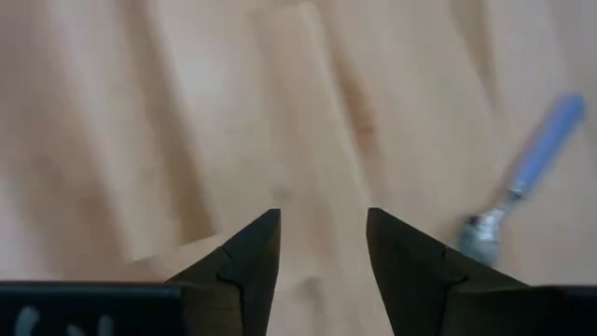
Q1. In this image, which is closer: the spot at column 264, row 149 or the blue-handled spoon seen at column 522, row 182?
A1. The spot at column 264, row 149

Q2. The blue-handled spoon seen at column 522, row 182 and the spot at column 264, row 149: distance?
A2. 0.173m

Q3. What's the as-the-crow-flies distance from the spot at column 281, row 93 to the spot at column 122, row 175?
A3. 0.092m

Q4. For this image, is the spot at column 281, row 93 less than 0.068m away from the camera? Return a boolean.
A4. False

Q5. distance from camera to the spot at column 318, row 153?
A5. 0.171m

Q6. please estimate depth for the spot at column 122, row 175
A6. 0.149m

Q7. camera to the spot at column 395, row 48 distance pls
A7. 0.185m

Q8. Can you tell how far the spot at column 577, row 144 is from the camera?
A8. 0.212m

